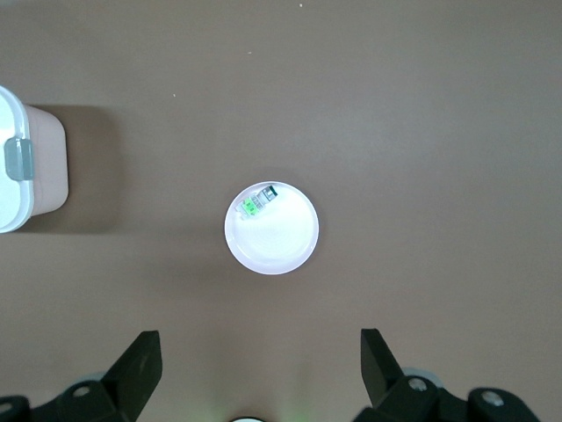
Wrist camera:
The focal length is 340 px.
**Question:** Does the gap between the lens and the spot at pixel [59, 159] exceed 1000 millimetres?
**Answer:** No.

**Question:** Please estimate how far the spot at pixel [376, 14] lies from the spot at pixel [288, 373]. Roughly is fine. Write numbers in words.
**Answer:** Seven hundred thirty-five millimetres.

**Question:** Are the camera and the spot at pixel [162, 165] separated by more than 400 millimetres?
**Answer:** Yes.

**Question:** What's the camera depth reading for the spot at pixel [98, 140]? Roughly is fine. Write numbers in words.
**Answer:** Six hundred seventy-seven millimetres.

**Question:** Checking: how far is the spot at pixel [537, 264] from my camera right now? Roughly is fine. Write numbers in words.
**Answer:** Six hundred seventy-two millimetres.

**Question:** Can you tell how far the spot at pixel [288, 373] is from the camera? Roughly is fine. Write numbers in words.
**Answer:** Seven hundred nineteen millimetres.

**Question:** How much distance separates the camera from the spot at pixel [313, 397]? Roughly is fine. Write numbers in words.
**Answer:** Seven hundred twenty-four millimetres.

